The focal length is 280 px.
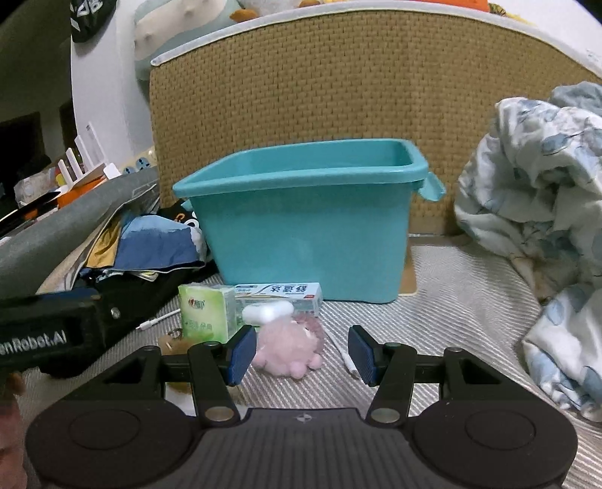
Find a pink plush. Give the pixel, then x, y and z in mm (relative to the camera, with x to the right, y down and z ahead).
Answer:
(287, 347), at (-11, 65, 222)

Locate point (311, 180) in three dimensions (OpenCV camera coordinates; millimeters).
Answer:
(8, -71, 223)

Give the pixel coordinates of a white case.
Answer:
(268, 312)

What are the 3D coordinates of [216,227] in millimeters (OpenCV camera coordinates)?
(-92, -43, 292)

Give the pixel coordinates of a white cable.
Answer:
(342, 351)

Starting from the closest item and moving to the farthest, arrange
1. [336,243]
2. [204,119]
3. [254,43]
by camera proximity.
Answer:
[336,243], [254,43], [204,119]

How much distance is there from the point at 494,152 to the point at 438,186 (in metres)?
0.122

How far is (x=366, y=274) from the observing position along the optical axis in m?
0.285

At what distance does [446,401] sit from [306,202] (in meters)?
0.214

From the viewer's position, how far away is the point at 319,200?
0.800 ft

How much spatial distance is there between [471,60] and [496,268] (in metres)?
0.366

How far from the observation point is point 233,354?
9.5cm

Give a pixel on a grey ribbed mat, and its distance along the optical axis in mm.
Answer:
(462,312), 258 mm

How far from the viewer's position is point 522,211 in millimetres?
253

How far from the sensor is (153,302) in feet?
1.118

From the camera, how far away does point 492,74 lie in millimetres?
319

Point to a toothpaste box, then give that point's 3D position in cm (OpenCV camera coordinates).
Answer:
(280,293), at (-2.2, 2.8, 29.7)

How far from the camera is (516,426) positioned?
0.136 feet

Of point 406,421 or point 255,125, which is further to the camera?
point 255,125

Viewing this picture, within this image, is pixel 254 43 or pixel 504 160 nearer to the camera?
pixel 504 160

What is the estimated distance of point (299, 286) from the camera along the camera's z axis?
0.997 feet

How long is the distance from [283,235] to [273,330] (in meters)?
0.096

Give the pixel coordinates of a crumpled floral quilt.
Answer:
[545, 210]
